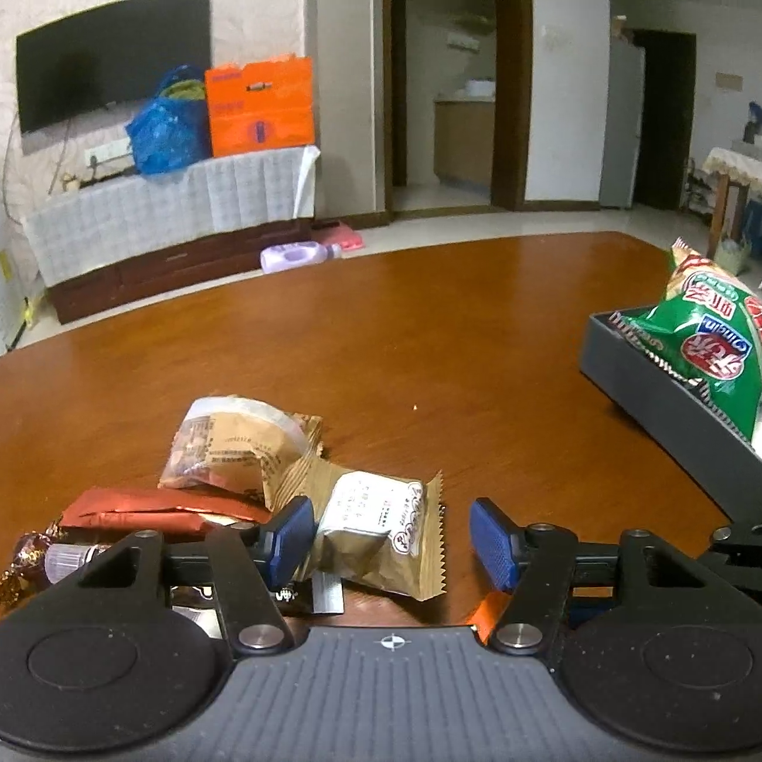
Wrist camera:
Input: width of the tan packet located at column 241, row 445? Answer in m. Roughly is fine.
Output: ~0.04 m
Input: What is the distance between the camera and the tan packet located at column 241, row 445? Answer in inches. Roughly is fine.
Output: ~7 in
